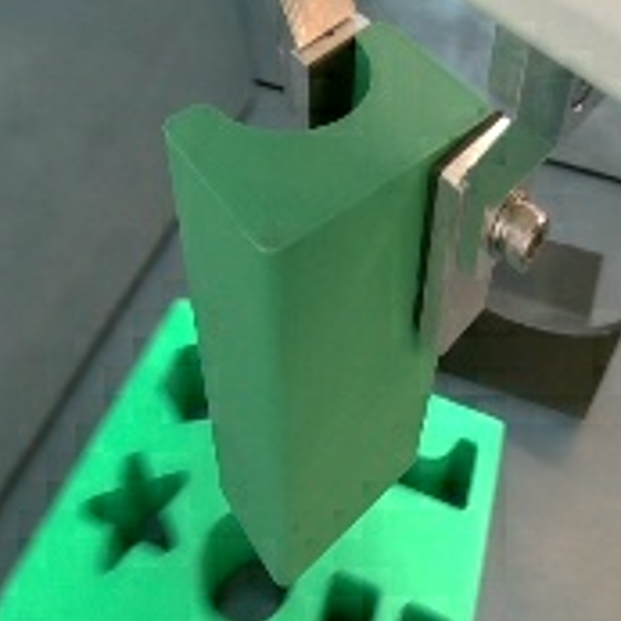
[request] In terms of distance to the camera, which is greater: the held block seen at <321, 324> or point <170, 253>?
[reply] Point <170, 253>.
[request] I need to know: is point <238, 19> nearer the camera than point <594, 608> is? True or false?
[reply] False.
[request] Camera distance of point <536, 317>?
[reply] 45.0 centimeters.
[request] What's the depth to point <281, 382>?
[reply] 12.2 centimeters.
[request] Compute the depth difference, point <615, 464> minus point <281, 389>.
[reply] 25.6 centimeters.
